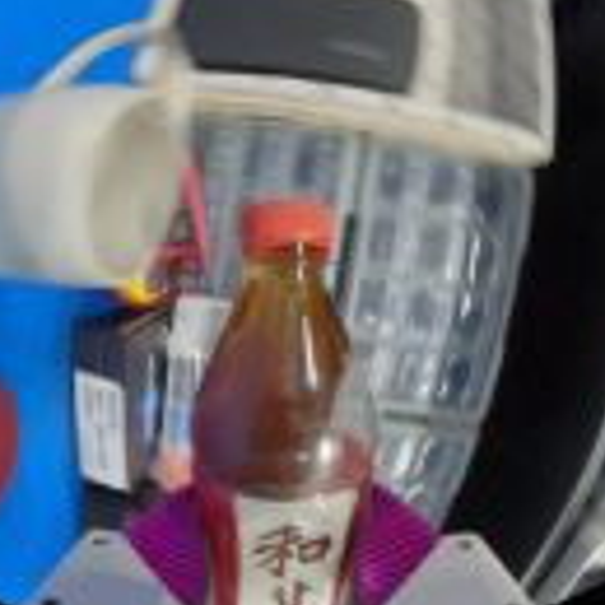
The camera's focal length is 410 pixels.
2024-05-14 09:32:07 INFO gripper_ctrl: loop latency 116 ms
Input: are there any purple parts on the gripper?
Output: yes, the gripper has purple ridged pads on its fingers.
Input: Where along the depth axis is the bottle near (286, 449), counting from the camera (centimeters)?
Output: 9.5
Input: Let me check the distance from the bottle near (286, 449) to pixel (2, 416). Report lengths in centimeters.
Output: 20.1
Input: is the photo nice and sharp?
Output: no, it's rather blurry and low in detail, especially in the background.
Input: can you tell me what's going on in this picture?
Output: a gripper with purple pads is around a bottle of brown liquid, with a white cup, a dark box and a clear compartment organizer nearby on a blue surface.
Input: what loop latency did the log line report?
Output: the log line reported a loop latency of 116 ms.
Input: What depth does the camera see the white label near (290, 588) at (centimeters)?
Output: 9.9
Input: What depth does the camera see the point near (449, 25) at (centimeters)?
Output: 32.8
